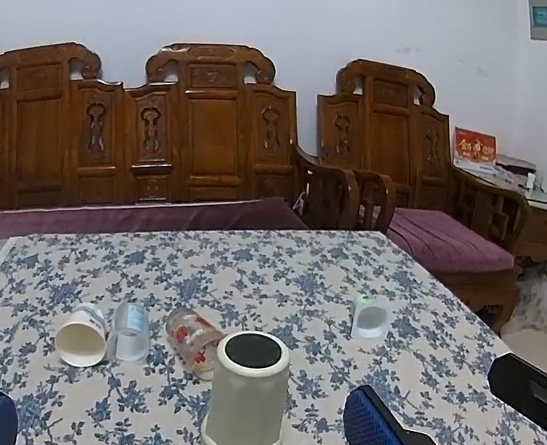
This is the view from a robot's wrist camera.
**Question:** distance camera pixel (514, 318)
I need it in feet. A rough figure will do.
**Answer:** 5 ft from the camera.

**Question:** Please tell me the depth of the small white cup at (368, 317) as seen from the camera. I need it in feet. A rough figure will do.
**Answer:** The camera is 2 ft from the small white cup at (368, 317).

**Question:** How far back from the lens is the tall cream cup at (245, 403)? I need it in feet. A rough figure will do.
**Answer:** 1 ft or so.

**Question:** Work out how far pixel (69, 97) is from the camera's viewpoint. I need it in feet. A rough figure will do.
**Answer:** 5 ft.

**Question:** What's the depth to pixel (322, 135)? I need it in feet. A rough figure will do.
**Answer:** I'd say 6 ft.

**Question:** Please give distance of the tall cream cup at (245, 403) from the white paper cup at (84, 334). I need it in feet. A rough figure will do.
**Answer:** Somewhere around 1 ft.

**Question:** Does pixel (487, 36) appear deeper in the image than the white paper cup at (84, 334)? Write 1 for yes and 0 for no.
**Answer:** 1

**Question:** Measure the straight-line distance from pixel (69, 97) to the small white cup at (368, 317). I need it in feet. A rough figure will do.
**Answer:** approx 5 ft

